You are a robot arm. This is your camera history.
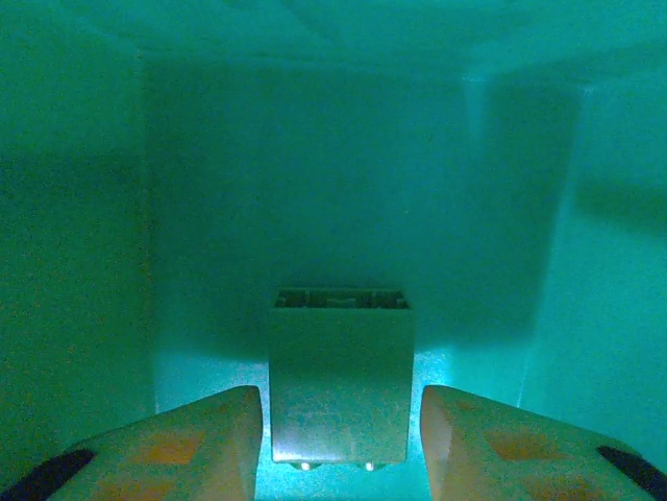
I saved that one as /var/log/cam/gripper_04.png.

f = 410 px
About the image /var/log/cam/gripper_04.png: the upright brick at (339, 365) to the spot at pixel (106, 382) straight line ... 5 cm
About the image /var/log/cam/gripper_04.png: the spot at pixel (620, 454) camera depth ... 6 cm
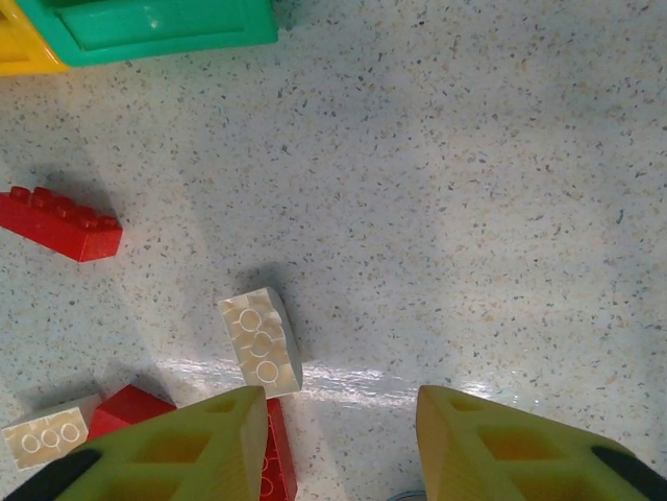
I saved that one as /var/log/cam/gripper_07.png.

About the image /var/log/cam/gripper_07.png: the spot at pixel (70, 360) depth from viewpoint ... 28 cm
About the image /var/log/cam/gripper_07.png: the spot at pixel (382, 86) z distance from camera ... 23 cm
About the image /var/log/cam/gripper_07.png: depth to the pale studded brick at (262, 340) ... 24 cm
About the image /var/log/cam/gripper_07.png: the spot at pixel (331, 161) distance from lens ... 24 cm
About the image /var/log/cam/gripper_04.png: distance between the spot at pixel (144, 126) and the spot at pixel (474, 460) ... 9 cm
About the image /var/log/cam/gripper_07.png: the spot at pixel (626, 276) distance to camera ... 22 cm
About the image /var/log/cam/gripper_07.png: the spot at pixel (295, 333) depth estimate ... 26 cm
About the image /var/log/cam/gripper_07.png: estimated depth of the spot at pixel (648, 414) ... 23 cm
